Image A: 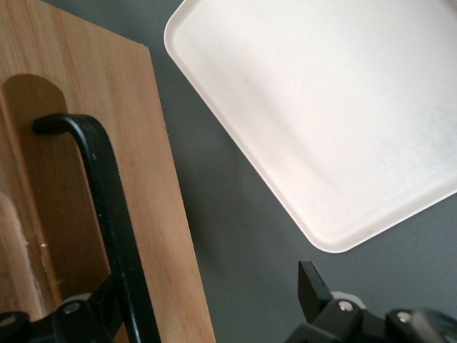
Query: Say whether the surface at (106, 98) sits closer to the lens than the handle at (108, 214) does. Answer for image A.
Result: nope
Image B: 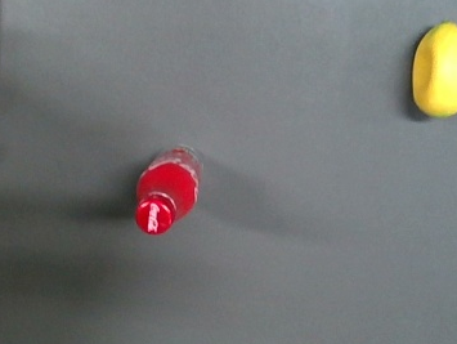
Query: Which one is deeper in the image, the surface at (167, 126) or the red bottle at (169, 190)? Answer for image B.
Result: the surface at (167, 126)
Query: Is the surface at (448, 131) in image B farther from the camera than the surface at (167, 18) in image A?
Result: yep
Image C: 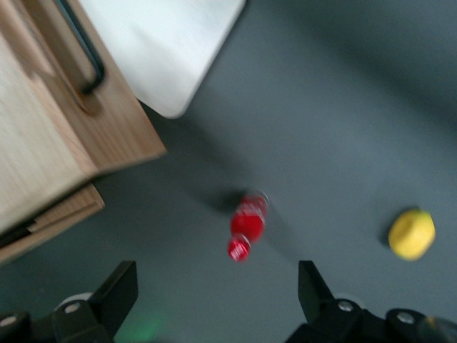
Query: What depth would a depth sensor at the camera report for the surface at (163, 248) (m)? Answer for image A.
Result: about 0.196 metres
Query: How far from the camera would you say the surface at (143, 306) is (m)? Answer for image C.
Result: about 0.661 metres
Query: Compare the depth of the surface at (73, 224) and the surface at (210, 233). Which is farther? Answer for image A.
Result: the surface at (210, 233)
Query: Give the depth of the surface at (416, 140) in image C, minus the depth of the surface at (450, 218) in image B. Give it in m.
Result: -0.098 metres
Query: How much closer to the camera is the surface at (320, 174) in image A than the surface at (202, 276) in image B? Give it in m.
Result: 0.217 metres
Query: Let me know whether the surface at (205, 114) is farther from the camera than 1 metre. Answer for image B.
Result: nope
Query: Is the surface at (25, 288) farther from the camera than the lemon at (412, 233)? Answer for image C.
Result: yep
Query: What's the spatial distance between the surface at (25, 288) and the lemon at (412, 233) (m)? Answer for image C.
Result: about 0.919 metres
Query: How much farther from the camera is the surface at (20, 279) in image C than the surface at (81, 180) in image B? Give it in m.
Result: 0.185 metres
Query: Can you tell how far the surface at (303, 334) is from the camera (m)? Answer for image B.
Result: about 0.577 metres
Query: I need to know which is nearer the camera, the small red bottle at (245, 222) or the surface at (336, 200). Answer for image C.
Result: the small red bottle at (245, 222)
